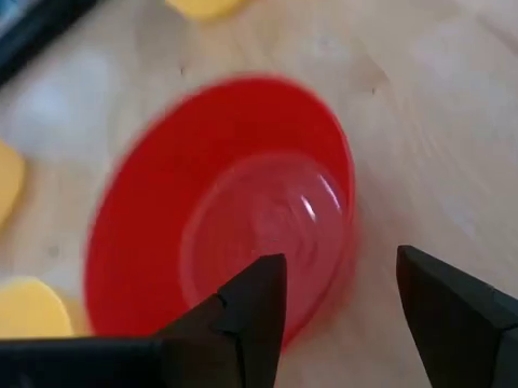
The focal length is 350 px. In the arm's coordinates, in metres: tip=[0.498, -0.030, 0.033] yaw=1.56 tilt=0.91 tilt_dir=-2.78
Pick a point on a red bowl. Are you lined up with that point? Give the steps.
Red bowl: pixel (254, 119)
Going straight down, the gripper lands at: (371, 282)
Offset right in the image ≈ -0.040 m
Offset up in the image ≈ 0.074 m
Image right, in the arm's axes = (cos(yaw), sin(yaw)) = (cos(1.56), sin(1.56)) = (0.011, 1.000)
Image up, in the arm's axes = (-sin(yaw), cos(yaw)) = (-1.000, 0.011)
Move = offset right * image right + offset up * image up = -0.040 * (0.011, 1.000) + 0.074 * (-1.000, 0.011) = (-0.074, -0.039) m
Goal = tip + move = (0.498, -0.030) + (-0.074, -0.039) = (0.424, -0.069) m
Distance to move = sqrt((-0.074)^2 + (-0.039)^2) = 0.084 m
Lined up (within 0.02 m)? 0.084 >= 0.02, so no
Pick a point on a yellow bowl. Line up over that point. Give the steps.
Yellow bowl: pixel (21, 310)
Going straight down, the gripper lands at: (371, 282)
Offset right in the image ≈ -0.167 m
Offset up in the image ≈ -0.005 m
Image right, in the arm's axes = (cos(yaw), sin(yaw)) = (cos(1.56), sin(1.56)) = (0.011, 1.000)
Image up, in the arm's axes = (-sin(yaw), cos(yaw)) = (-1.000, 0.011)
Move = offset right * image right + offset up * image up = -0.167 * (0.011, 1.000) + (-0.005) * (-1.000, 0.011) = (0.003, -0.167) m
Goal = tip + move = (0.498, -0.030) + (0.003, -0.167) = (0.501, -0.197) m
Distance to move = sqrt(0.003^2 + (-0.167)^2) = 0.167 m
Lined up before the move (within 0.02 m)? 0.167 >= 0.02, so no
